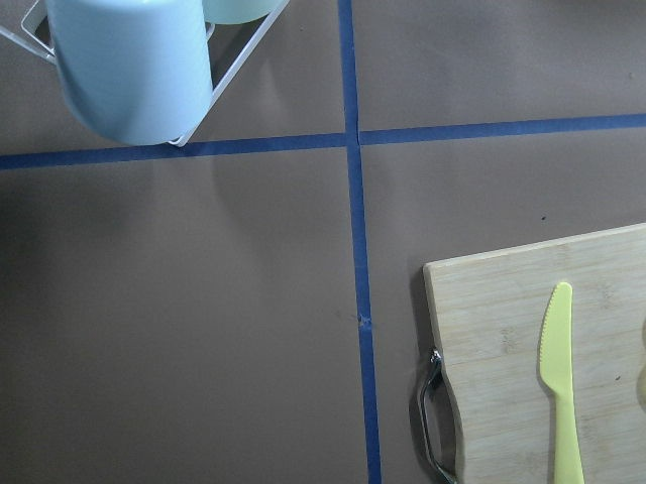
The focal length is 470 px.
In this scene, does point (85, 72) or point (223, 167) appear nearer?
point (85, 72)

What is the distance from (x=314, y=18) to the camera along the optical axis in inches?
12.98

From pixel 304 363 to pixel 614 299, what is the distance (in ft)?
0.745

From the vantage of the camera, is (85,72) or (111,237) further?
(111,237)

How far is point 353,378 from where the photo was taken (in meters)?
0.345

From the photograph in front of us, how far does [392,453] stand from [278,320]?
5.16 inches

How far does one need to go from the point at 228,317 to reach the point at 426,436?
170 mm

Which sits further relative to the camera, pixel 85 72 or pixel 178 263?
pixel 178 263

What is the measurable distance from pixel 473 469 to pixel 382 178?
0.725ft

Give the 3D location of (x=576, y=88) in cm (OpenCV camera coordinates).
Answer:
(18.3, -11.3, 33.9)

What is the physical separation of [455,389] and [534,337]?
0.067 m

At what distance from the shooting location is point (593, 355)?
33.6 centimetres

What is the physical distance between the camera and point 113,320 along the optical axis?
336 millimetres

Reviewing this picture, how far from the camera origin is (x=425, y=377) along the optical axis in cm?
34.7

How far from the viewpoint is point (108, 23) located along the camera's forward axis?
179mm

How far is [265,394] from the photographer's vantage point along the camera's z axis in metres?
0.343

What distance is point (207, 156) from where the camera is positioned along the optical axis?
33.3 cm

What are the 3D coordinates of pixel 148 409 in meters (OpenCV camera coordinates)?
(-0.126, 0.120, 0.340)

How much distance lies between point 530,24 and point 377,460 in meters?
0.336

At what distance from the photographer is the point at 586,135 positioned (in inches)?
13.42

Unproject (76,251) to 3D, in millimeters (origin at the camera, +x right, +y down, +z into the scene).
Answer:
(-175, 5, 332)
